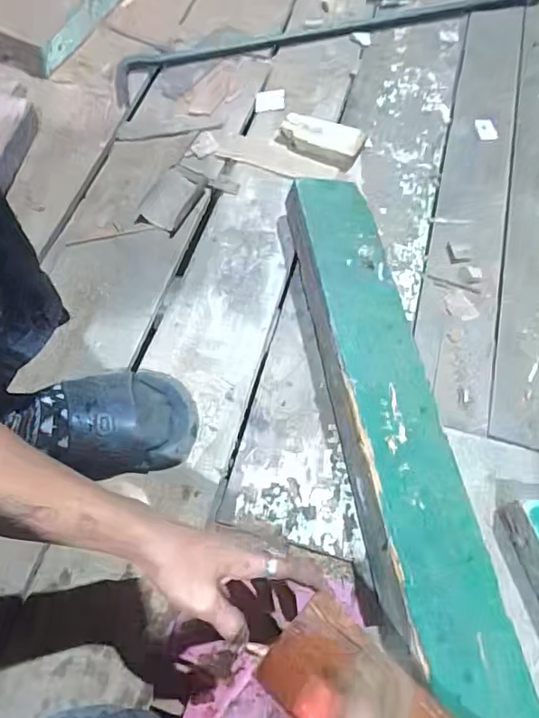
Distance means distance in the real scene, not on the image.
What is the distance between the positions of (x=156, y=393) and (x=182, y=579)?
0.806 feet

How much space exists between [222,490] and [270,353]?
18.7 centimetres

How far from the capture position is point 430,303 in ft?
2.428

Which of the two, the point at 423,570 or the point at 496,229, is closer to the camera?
the point at 423,570

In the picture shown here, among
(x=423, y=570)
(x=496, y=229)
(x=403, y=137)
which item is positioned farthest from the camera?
(x=403, y=137)

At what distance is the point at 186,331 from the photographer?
699 mm

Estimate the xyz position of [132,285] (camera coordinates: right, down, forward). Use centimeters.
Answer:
(-19.2, -10.3, 74.2)

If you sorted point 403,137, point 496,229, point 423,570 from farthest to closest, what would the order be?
point 403,137
point 496,229
point 423,570

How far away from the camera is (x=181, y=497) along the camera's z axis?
23.48 inches

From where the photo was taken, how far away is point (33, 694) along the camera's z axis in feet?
1.648

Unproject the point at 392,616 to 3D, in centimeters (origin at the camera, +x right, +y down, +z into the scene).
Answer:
(11.5, 24.3, 51.2)

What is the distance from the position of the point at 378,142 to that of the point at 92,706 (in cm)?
83.7

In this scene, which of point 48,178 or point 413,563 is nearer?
point 413,563

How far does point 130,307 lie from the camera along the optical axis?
72.4cm

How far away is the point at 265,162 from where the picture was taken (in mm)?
843

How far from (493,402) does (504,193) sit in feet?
1.146

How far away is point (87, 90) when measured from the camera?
925mm

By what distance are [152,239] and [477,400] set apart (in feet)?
1.621

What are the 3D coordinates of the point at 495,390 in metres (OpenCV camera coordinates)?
(0.282, 0.039, 0.683)

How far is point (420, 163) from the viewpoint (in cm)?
85.8

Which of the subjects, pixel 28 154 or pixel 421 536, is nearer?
pixel 421 536

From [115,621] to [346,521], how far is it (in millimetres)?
263

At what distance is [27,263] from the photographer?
17.63 inches
